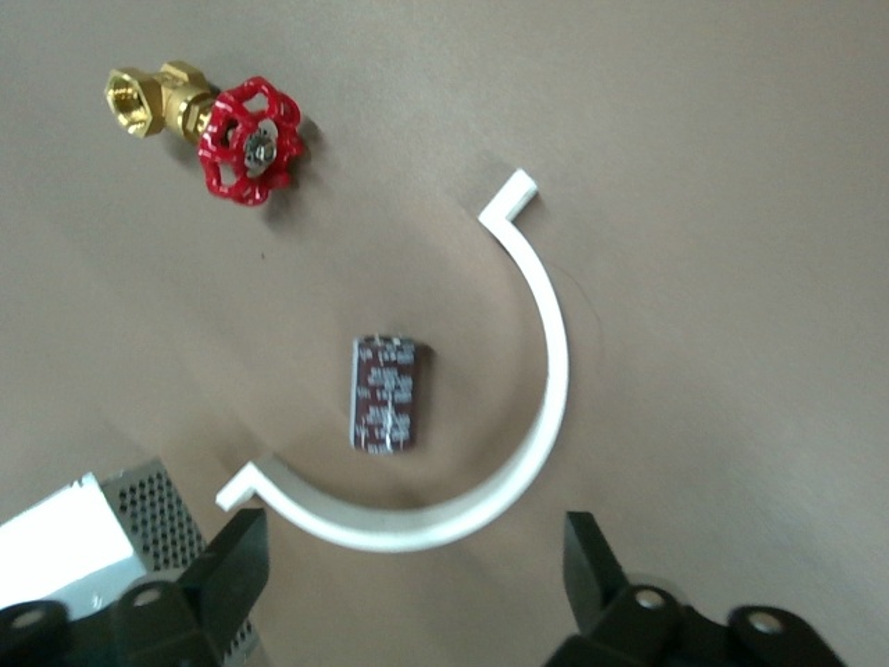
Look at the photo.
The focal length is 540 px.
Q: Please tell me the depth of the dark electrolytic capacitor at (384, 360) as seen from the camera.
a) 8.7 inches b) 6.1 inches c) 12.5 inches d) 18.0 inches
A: a
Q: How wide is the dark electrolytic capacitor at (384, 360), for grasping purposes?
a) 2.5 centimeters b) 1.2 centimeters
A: a
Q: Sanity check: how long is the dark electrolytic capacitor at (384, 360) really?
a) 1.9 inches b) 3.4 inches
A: a
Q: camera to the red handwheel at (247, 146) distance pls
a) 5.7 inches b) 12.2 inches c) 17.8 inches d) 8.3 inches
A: d
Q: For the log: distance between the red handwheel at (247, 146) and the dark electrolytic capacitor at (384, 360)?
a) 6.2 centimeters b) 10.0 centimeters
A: b
